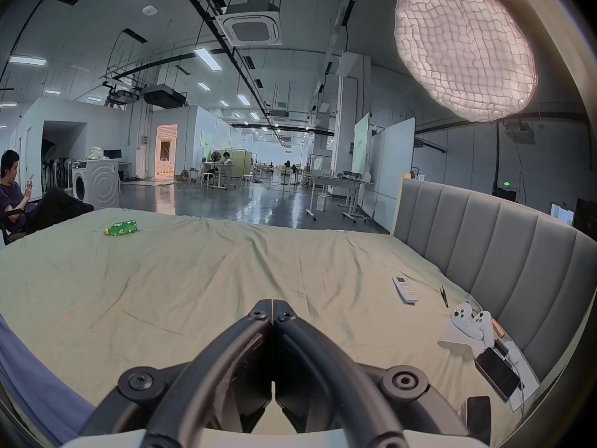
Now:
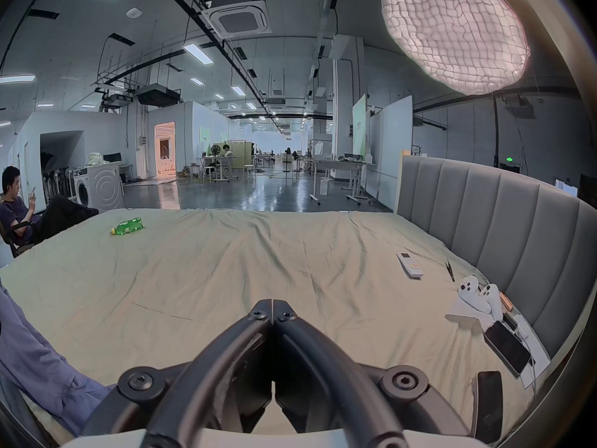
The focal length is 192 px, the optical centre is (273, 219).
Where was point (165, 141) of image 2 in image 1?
[166, 143]
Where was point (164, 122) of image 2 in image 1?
[167, 124]
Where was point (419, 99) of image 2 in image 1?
[421, 121]
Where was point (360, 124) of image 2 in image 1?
[361, 142]
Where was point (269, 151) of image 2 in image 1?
[268, 162]
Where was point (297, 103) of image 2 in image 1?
[300, 117]
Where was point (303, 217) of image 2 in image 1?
[300, 234]
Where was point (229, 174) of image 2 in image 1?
[227, 182]
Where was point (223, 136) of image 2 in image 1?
[224, 143]
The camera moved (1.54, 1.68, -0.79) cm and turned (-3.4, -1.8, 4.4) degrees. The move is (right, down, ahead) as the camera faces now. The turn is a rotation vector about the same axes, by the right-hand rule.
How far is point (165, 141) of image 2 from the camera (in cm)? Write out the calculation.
Match in image 1: (166, 143)
Lens distortion: too large to triangulate
Depth by eye ≈ 630.8 cm
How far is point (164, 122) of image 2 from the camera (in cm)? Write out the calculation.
Match in image 1: (167, 124)
Lens distortion: too large to triangulate
Depth by eye ≈ 598.6 cm
